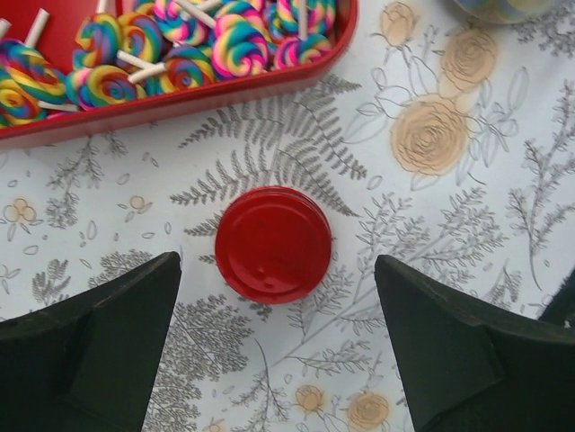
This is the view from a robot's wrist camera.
**Question:** Can I get the width of the round red lid? Report lengths in centimeters. Return JSON.
**Answer:** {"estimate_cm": 6.1}

**Question:** The round red lid is how far from the camera? Report lengths in centimeters. Return JSON.
**Answer:** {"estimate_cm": 18.4}

